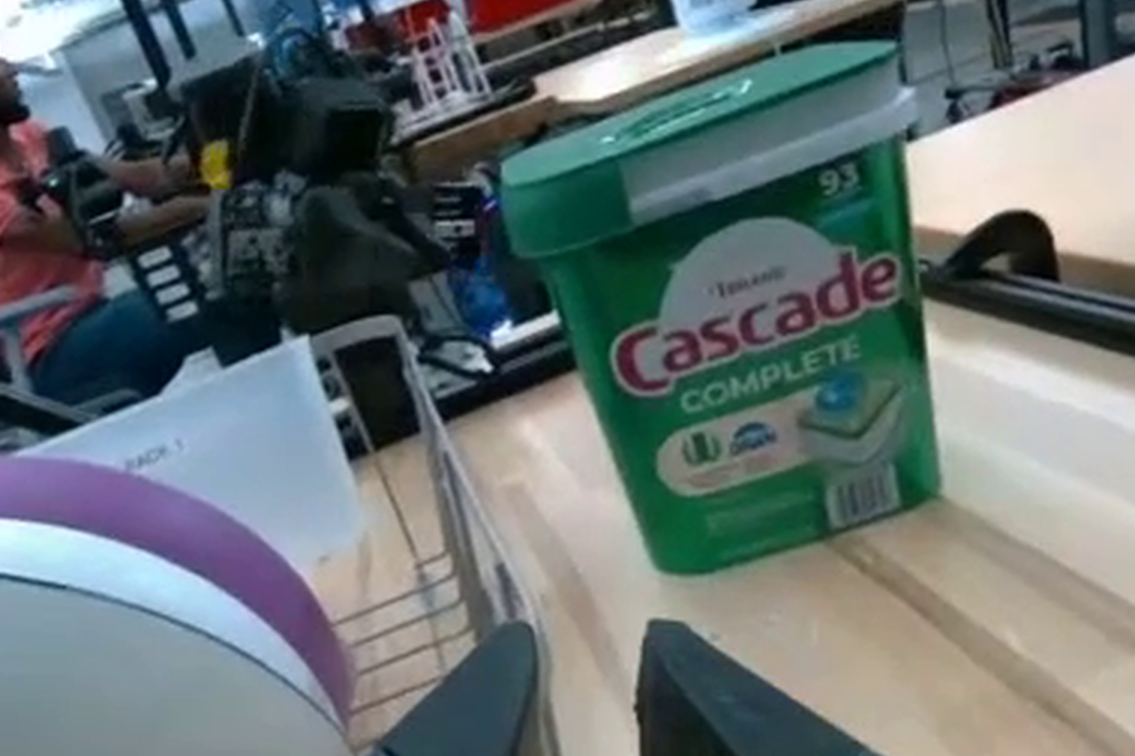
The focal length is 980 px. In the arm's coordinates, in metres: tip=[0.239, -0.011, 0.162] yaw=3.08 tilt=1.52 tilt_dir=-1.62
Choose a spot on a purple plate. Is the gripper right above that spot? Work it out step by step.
Purple plate: pixel (94, 499)
Going straight down, the gripper lands: below the picture
Gap right in the picture ≈ -0.129 m
Gap up in the picture ≈ 0.156 m
Picture right, in the arm's axes = (cos(yaw), sin(yaw)) = (cos(3.08), sin(3.08)) = (-0.998, 0.062)
Picture up, in the arm's axes = (-sin(yaw), cos(yaw)) = (-0.062, -0.998)
Move = gap right × picture right + gap up × picture up = -0.129 × (-0.998, 0.062) + 0.156 × (-0.062, -0.998) = (0.119, -0.164) m
Target = tip + move = (0.239, -0.011) + (0.119, -0.164) = (0.358, -0.175) m
Length of the move = √(0.119² + (-0.164)²) = 0.203 m
Lined up (within 0.02 m)? 0.203 ≥ 0.02, so no
